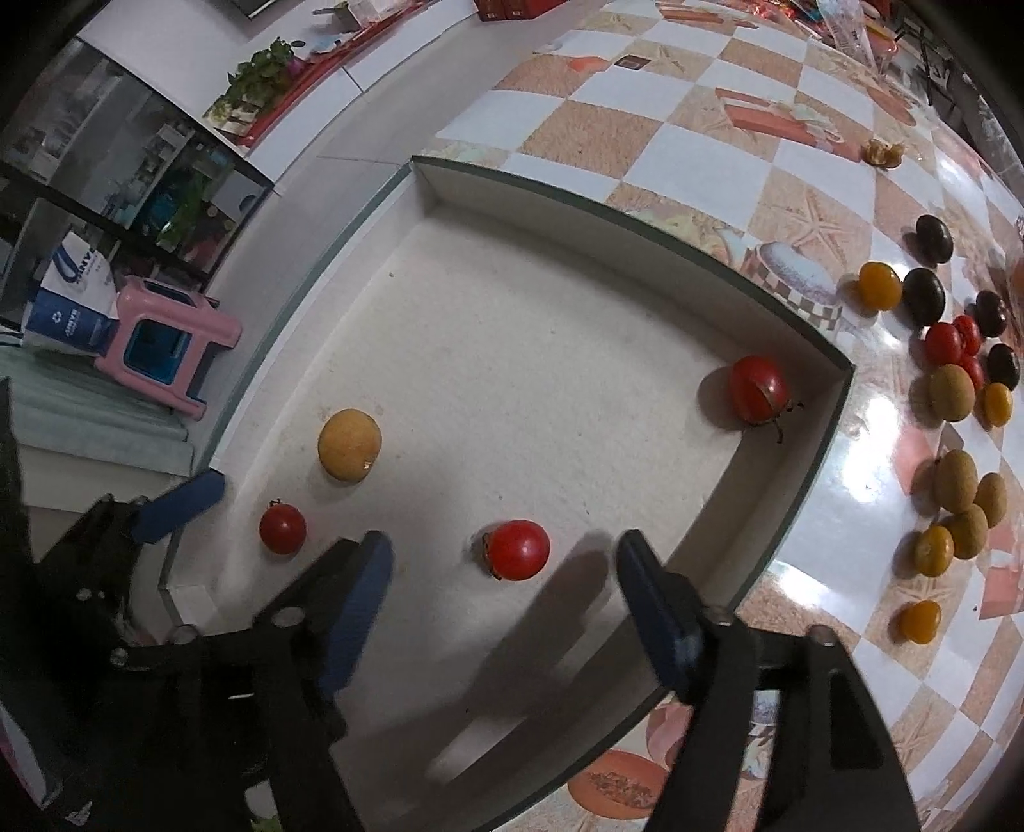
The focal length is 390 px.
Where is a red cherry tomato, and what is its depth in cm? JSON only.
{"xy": [517, 550], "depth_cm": 12.3}
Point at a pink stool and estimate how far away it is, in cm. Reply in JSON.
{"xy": [168, 356], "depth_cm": 98.7}
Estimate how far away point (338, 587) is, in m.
0.087
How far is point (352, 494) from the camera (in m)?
0.165
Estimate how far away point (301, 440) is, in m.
0.181
